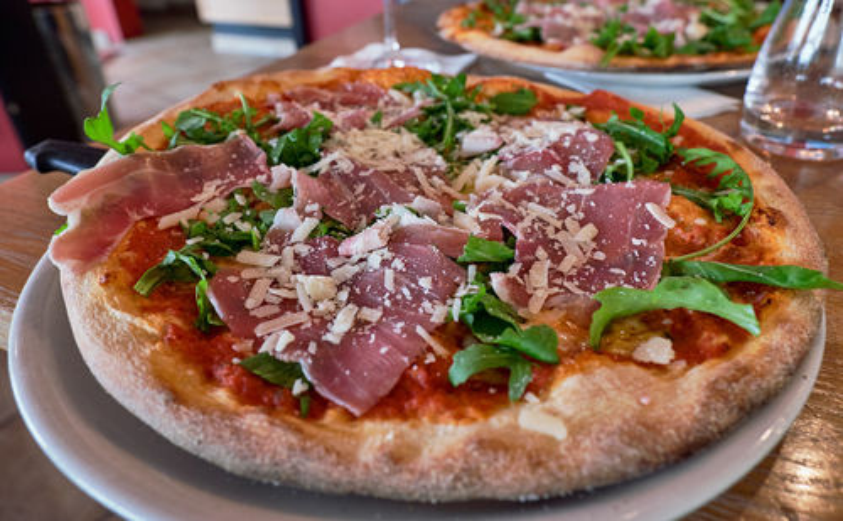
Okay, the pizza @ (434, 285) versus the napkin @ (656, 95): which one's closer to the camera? The pizza
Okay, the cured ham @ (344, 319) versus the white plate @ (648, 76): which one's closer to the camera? The cured ham
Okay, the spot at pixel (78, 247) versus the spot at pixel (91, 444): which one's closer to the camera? The spot at pixel (91, 444)
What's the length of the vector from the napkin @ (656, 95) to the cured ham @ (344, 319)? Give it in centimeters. 39.0 centimeters
